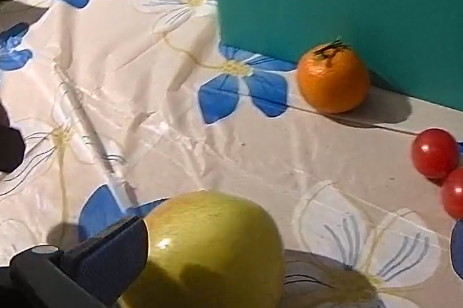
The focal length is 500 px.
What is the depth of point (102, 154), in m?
0.267
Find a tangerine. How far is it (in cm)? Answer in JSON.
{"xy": [334, 81], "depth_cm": 27.0}
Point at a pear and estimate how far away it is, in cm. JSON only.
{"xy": [205, 273], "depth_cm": 16.1}
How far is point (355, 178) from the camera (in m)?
0.253
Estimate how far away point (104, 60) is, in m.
0.341
